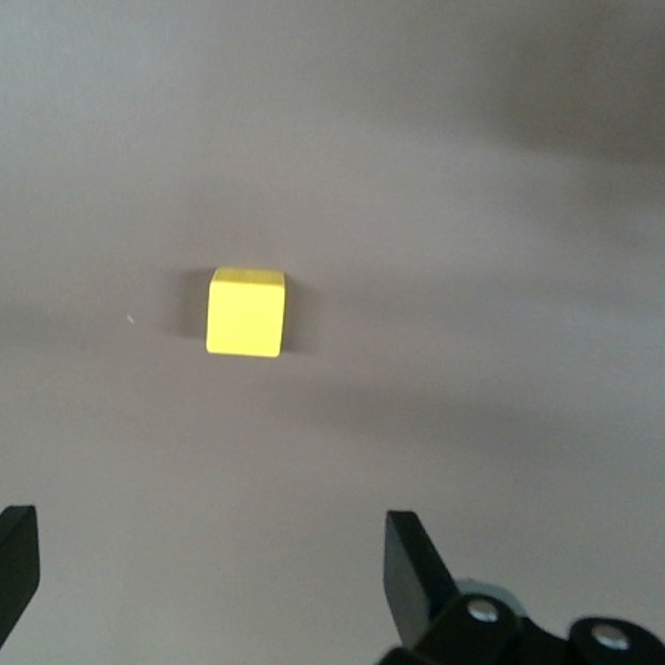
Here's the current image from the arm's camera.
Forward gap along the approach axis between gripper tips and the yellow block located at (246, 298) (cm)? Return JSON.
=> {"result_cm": 23.2}
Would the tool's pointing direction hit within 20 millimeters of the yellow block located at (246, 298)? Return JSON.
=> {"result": false}
